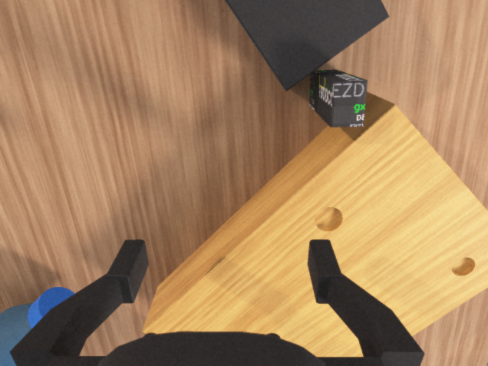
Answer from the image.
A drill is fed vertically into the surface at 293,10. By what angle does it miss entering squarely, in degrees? 0 degrees.
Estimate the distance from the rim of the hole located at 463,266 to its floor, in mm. 4 millimetres.
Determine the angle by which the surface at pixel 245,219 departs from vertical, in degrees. 0 degrees.
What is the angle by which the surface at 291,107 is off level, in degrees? 0 degrees.
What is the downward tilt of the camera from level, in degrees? 67 degrees.
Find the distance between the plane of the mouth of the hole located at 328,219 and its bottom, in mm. 4 millimetres.
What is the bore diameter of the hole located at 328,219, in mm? 15 millimetres.
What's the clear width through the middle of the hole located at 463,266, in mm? 13 millimetres.
